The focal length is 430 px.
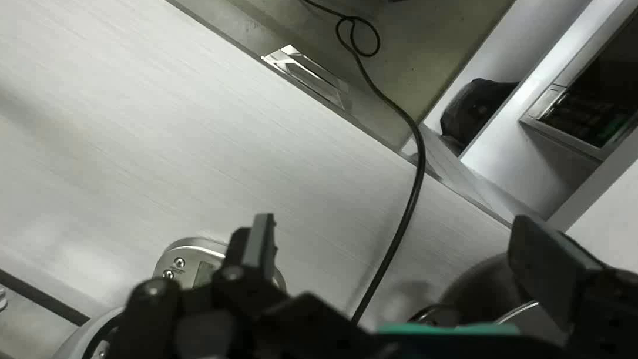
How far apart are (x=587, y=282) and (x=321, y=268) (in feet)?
1.477

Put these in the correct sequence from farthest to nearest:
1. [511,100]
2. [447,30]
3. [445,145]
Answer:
[447,30] > [445,145] > [511,100]

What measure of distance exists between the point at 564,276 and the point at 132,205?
0.515m

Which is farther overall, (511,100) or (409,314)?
(511,100)

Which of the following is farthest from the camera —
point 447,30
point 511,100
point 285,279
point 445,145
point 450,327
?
point 447,30

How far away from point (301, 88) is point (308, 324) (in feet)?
1.405

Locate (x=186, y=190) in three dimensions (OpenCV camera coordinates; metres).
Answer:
(-0.164, 0.013, 0.531)

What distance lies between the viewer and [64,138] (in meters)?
0.515

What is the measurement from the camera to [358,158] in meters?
0.507

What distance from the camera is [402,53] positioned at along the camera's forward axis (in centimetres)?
138.7

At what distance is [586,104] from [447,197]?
0.410 m

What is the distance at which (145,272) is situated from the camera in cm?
57.5

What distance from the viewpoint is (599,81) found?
0.754 metres

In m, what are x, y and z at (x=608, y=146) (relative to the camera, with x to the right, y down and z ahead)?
(0.416, -0.047, 0.630)

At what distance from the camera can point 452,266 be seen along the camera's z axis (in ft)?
1.782

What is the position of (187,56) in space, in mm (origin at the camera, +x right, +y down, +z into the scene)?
(-146, -136, 476)

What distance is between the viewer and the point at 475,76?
1269mm

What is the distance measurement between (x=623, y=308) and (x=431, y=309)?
36.2cm

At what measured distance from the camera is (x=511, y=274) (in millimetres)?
492

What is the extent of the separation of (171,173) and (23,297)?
0.854ft

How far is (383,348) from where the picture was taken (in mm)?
83

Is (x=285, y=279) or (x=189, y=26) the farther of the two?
(x=285, y=279)

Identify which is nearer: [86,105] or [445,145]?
[86,105]
